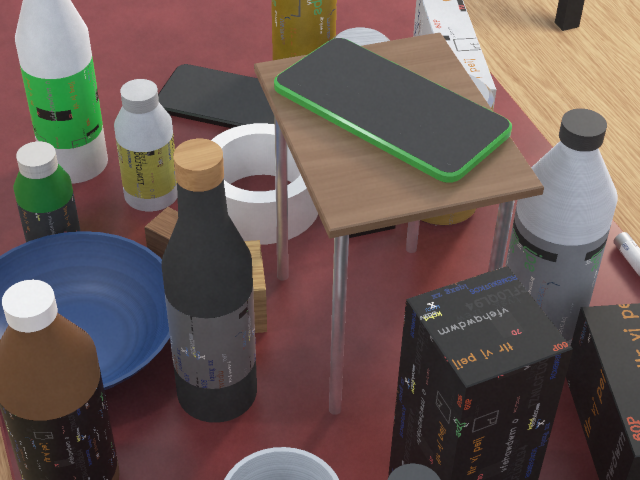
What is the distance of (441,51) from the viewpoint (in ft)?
2.655

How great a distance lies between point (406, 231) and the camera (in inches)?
38.23

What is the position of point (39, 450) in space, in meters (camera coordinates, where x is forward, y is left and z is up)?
(0.711, 0.177, -0.133)

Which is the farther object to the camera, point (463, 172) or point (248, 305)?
point (248, 305)

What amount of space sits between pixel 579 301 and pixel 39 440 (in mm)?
398

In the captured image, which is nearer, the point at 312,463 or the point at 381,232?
the point at 312,463

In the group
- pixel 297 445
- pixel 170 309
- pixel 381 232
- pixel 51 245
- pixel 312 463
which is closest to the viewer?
pixel 312 463

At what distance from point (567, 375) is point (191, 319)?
0.974ft

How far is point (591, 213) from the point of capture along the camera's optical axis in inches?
30.42

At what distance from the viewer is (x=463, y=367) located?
623 millimetres

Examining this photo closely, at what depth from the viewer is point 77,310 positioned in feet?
2.939

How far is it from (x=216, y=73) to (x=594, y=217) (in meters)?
0.473

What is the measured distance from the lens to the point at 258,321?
0.876 metres

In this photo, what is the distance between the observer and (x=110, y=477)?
30.24 inches

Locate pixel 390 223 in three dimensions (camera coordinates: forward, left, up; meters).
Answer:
(0.688, -0.043, 0.010)

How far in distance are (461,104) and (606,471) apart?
271mm

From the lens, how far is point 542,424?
67.9 centimetres
